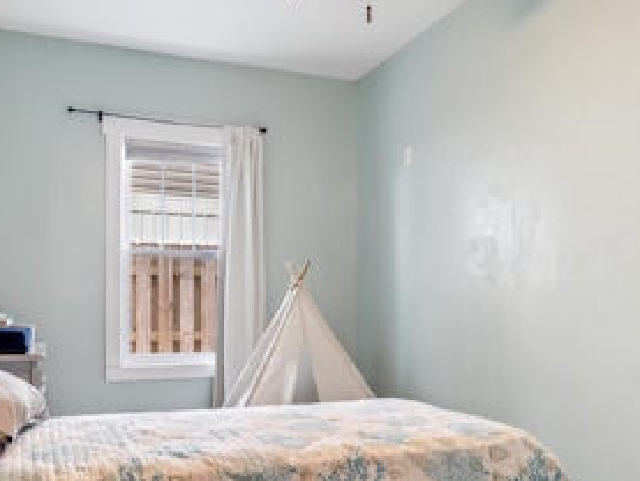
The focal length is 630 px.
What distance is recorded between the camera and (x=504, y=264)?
3.06 meters

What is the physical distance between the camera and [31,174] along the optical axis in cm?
389

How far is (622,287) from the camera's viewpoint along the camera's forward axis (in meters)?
2.44

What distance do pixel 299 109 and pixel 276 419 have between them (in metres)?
2.86

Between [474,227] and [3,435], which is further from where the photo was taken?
[474,227]

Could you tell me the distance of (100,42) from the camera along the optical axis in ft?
13.4

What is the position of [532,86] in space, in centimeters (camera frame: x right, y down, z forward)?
(99, -69, 298)

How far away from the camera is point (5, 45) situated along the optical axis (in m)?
3.91

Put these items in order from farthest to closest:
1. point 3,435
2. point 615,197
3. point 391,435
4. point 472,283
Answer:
point 472,283 → point 615,197 → point 391,435 → point 3,435

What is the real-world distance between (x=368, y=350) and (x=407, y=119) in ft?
5.06

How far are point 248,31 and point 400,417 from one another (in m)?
2.62

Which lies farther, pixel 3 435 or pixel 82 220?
pixel 82 220

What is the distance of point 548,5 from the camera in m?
2.93

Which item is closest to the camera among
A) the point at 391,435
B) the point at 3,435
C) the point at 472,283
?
the point at 3,435

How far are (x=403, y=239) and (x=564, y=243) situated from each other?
1.36 m

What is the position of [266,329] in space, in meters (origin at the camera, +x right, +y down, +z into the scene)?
(-0.32, 0.57, 3.92)

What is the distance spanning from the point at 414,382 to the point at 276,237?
4.53ft

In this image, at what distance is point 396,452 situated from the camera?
5.68 ft

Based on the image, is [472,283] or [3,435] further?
[472,283]

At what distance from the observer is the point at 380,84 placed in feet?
14.4

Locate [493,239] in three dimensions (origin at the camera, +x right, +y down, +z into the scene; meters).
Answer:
(0.87, 0.01, 3.15)

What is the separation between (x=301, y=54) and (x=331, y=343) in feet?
6.28

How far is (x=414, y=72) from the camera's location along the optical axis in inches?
157
